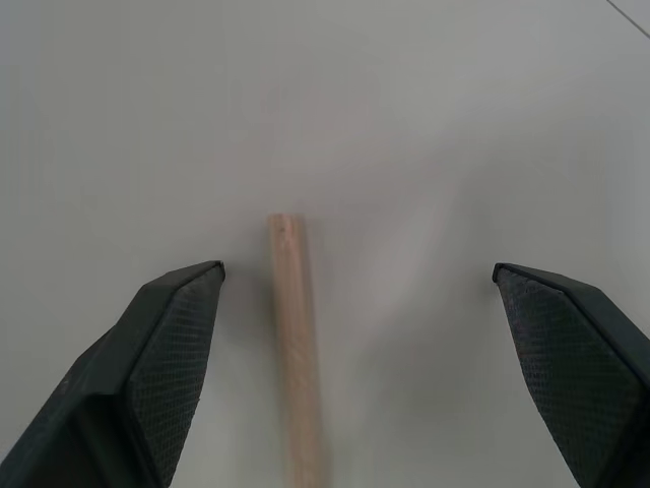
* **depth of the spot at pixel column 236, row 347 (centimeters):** 10.6
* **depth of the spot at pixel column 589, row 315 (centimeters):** 6.7
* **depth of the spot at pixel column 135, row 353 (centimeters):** 6.0
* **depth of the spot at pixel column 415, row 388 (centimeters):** 10.7
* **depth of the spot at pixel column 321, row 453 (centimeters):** 10.6
